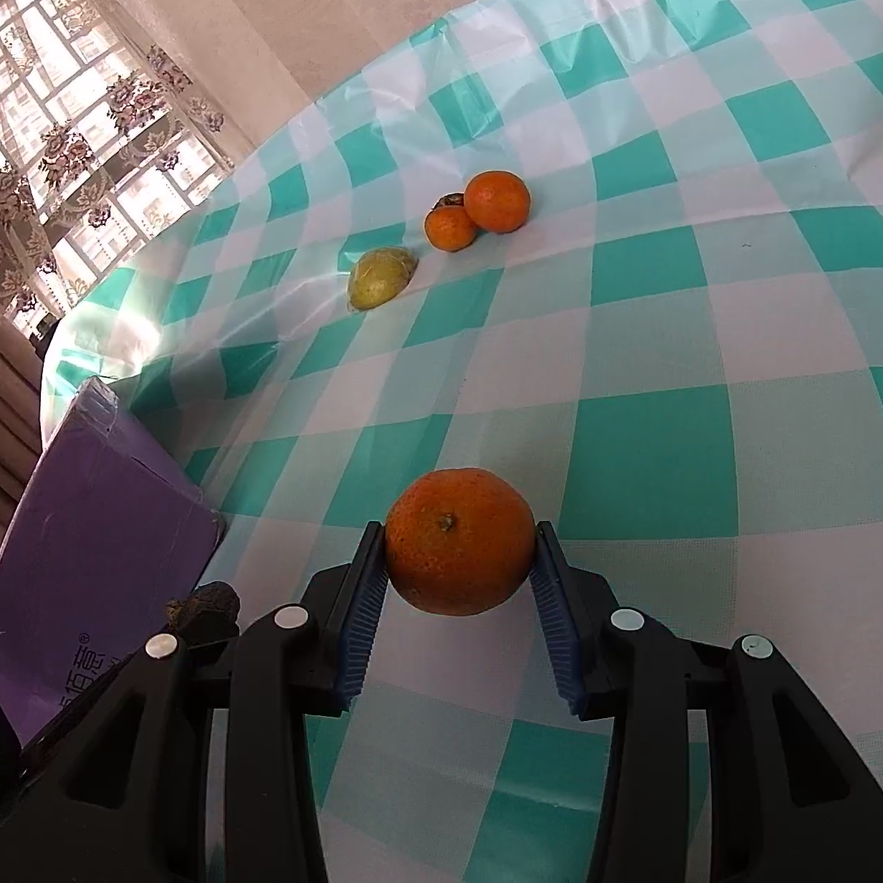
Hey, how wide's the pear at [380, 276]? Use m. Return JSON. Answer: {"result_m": 0.060}
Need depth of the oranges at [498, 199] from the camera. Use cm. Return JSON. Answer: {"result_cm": 25.5}
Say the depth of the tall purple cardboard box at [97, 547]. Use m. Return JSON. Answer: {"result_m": 0.171}
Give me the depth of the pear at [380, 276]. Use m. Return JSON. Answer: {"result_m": 0.302}
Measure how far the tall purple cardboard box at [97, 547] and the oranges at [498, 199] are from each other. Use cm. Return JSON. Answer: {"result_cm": 31.5}
